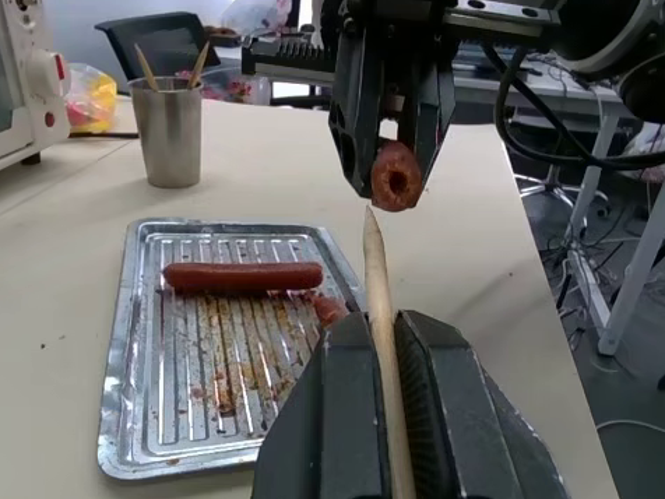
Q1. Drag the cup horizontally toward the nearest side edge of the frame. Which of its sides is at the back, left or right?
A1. right

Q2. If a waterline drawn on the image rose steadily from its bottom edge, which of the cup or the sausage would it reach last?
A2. the cup

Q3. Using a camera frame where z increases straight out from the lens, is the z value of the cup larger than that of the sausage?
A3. yes

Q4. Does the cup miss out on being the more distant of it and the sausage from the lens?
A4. no

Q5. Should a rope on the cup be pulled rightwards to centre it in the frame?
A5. yes

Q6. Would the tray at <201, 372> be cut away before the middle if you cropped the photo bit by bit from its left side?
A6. yes

